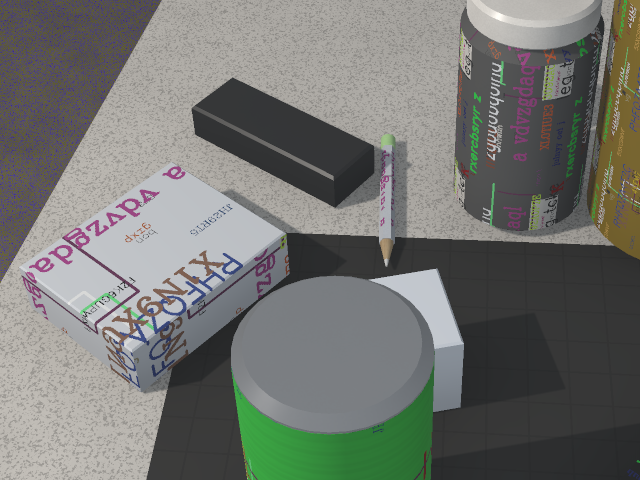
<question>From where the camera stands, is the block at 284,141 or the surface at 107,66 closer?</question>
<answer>The block at 284,141.</answer>
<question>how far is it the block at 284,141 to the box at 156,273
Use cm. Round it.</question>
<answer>Roughly 11 cm.</answer>
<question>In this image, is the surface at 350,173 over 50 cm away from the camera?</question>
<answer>Yes.</answer>
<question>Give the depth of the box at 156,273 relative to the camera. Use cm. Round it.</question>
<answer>Roughly 56 cm.</answer>
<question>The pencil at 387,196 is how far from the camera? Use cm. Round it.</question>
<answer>Roughly 62 cm.</answer>
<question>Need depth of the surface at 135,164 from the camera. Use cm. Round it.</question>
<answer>Roughly 66 cm.</answer>
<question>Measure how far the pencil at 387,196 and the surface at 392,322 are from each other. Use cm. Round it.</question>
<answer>Roughly 22 cm.</answer>
